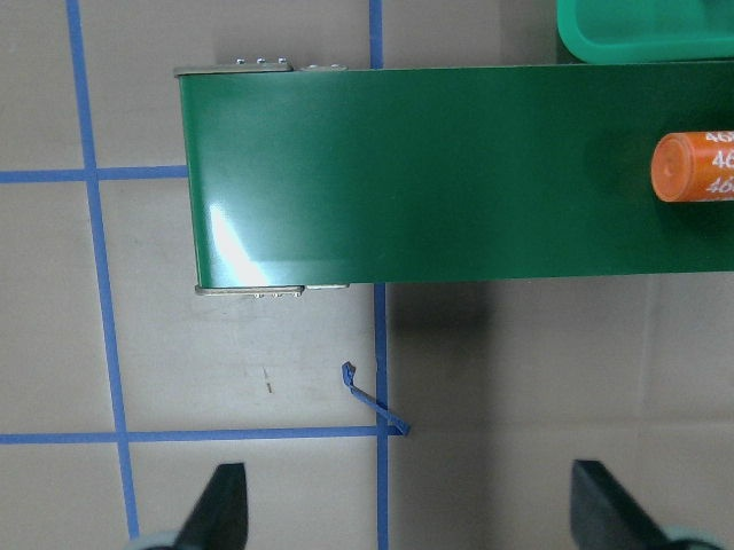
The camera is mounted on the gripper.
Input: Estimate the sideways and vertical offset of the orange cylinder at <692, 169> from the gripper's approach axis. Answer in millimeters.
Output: 188 to the right / 107 up
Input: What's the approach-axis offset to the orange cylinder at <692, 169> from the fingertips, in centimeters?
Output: 18.0
